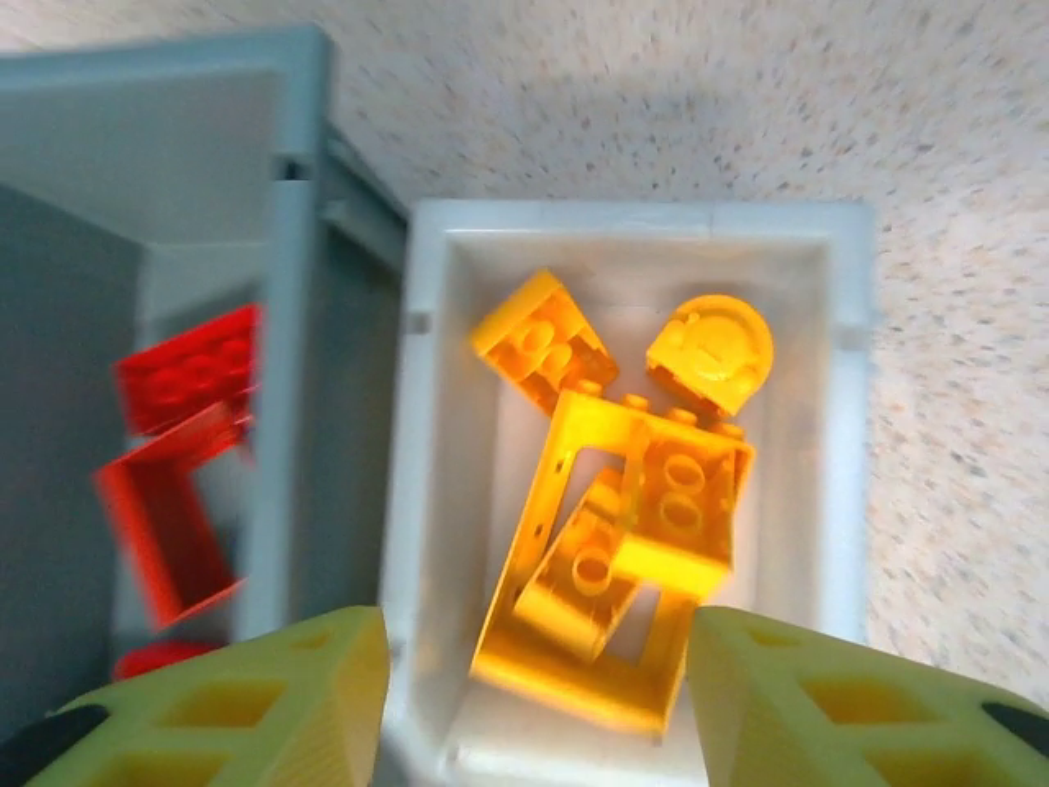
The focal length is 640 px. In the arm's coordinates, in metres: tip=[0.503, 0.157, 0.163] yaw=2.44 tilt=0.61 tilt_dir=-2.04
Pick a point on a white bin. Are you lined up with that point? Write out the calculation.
White bin: pixel (640, 217)
Where the gripper would land, going straight down: (595, 552)
Offset right in the picture ≈ 0.018 m
Offset up in the picture ≈ 0.091 m
Picture right, in the arm's axes = (cos(yaw), sin(yaw)) = (cos(2.44), sin(2.44)) = (-0.764, 0.645)
Picture up, in the arm's axes = (-sin(yaw), cos(yaw)) = (-0.645, -0.764)
Move = offset right * picture right + offset up * picture up = 0.018 * (-0.764, 0.645) + 0.091 * (-0.645, -0.764) = (-0.072, -0.058) m
Goal = tip + move = (0.503, 0.157) + (-0.072, -0.058) = (0.431, 0.099) m
Length of the move = sqrt((-0.072)^2 + (-0.058)^2) = 0.092 m
Lined up (within 0.02 m)? 0.092 >= 0.02, so no
